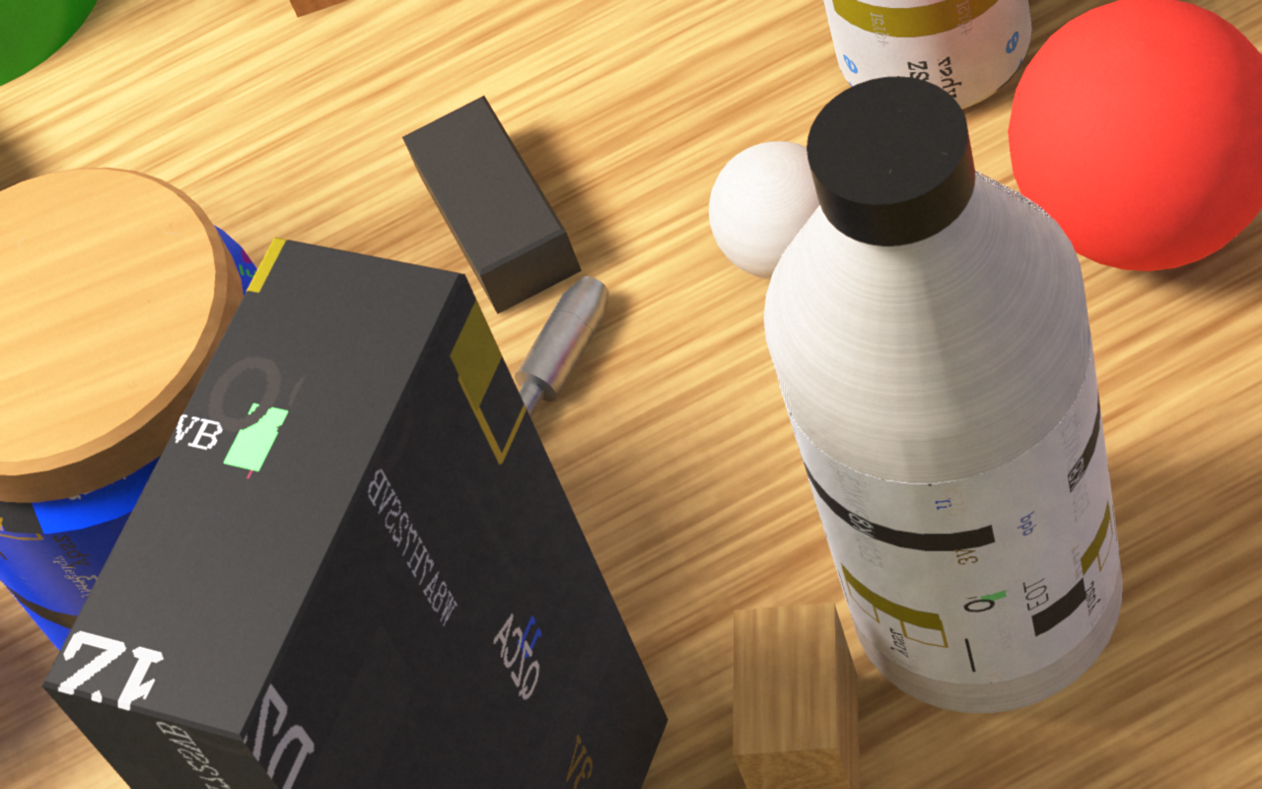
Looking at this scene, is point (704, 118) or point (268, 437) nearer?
point (268, 437)

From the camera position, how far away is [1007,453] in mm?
528

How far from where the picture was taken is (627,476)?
2.208 feet

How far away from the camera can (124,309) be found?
56.2cm

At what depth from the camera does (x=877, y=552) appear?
1.852 feet

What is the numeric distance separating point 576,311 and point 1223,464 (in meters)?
0.168

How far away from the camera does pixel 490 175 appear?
711 mm

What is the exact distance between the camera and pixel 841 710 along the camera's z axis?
59.3cm

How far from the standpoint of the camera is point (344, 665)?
46.9cm

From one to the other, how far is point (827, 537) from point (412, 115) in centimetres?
22.4

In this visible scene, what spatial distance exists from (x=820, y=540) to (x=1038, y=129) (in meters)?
0.112

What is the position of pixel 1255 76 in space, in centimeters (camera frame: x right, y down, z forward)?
(14.8, -7.5, 63.2)

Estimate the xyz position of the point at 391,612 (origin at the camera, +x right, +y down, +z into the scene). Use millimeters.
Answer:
(-43, 39, 482)

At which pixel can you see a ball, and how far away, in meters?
[762,204], 0.669 meters

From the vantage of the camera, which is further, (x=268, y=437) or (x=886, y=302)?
(x=886, y=302)

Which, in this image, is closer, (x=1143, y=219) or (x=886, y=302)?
(x=886, y=302)

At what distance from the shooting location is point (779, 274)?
538 mm

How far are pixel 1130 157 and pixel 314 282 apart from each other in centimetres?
22.4
